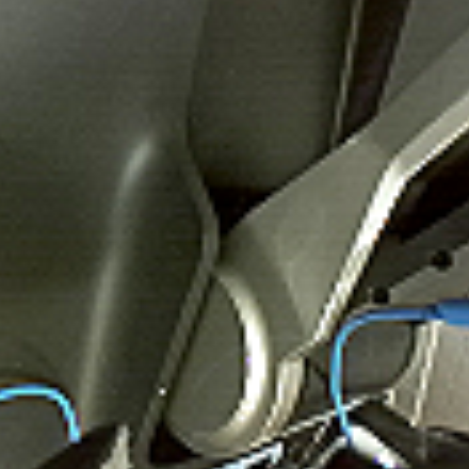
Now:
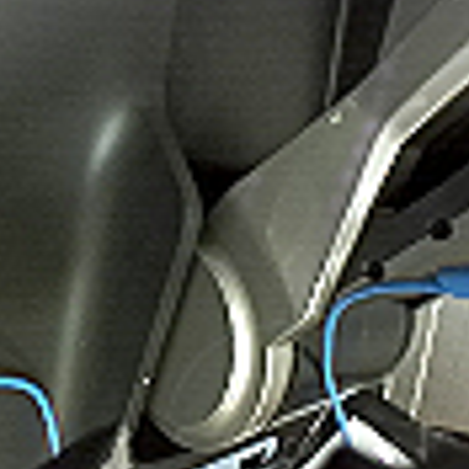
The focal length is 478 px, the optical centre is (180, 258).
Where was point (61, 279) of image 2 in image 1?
[87, 295]
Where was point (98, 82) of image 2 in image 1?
[127, 115]
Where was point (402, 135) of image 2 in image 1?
[407, 173]
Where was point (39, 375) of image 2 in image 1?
[66, 383]
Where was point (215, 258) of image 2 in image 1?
[231, 279]
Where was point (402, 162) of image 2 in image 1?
[407, 197]
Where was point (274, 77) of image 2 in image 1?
[287, 103]
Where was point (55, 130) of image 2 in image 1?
[87, 159]
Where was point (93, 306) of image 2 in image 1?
[116, 320]
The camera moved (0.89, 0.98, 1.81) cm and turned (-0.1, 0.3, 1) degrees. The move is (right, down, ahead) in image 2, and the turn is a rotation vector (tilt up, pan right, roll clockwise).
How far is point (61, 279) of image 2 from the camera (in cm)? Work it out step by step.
Same point in image 1: (87, 295)
Lens distortion: small
Corrected for the turn = (87, 295) rotated by (0.1, -0.3, -1) degrees = (85, 296)
Shift in x = 85 − 61 = 24 px
Pixels from centre = 85 − 180 = -95 px
Depth = (focal length × move right − pixels from centre × move ahead) / shift = (478 × 0.89 − (-95) × 1.81) / 24 = (425.42 − (-171.95)) / 24 = 597.37 / 24 = 24.9 cm
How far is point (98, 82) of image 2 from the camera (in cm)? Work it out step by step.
Same point in image 1: (127, 115)
Lens distortion: small
Corrected for the turn = (127, 115) rotated by (0.1, -0.3, -1) degrees = (122, 115)
Shift in y = 115 − 82 = 33 px
Pixels from centre = 115 − 258 = -143 px
Depth = (focal length × move down − pixels from centre × move ahead) / shift = (478 × 0.98 − (-143) × 1.81) / 33 = (468.44 − (-258.83)) / 33 = 727.27 / 33 = 22.0 cm
